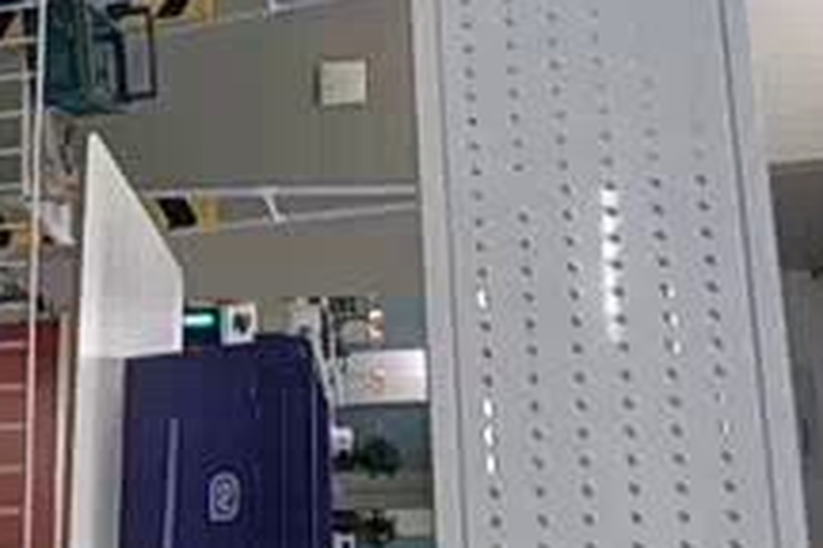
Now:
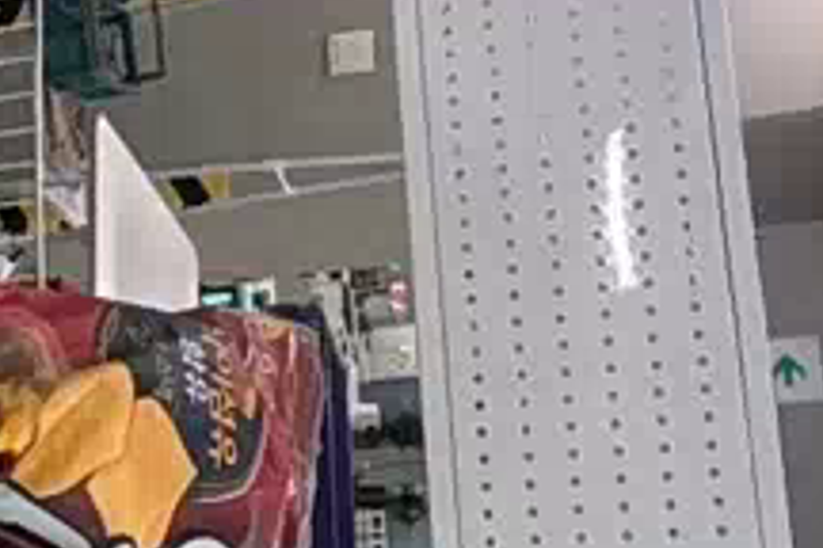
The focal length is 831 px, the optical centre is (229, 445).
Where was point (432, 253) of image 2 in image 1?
[448, 303]
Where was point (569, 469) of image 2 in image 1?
[584, 534]
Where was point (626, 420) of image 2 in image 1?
[644, 486]
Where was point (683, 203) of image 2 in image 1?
[708, 264]
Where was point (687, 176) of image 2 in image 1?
[713, 237]
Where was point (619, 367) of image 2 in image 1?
[638, 432]
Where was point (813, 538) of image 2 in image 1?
out of view
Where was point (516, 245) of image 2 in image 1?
[535, 299]
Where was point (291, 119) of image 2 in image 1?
[282, 146]
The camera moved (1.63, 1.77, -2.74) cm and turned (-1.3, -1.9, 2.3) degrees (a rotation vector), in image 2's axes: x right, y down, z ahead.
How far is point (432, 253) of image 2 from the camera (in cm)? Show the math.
Match in image 1: (448, 303)
Lens distortion: small
With the camera's turn undone = (448, 303) rotated by (1.3, 1.9, -2.3) degrees = (472, 273)
Shift in x = 472 - 432 = 40 px
Pixels from centre = 472 - 229 = 243 px
Depth = (focal length * move right - pixels from centre * move ahead) / shift = (831 * 1.63 - 243 * (-2.74)) / 40 = (1354.53 - (-665.82)) / 40 = 2020.35 / 40 = 50.5 cm
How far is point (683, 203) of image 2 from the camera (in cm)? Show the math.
Match in image 1: (708, 264)
Lens distortion: small
With the camera's turn undone = (708, 264) rotated by (1.3, 1.9, -2.3) degrees = (740, 220)
Shift in x = 740 - 683 = 57 px
Pixels from centre = 740 - 229 = 511 px
Depth = (focal length * move right - pixels from centre * move ahead) / shift = (831 * 1.63 - 511 * (-2.74)) / 57 = (1354.53 - (-1400.14)) / 57 = 2754.67 / 57 = 48.3 cm
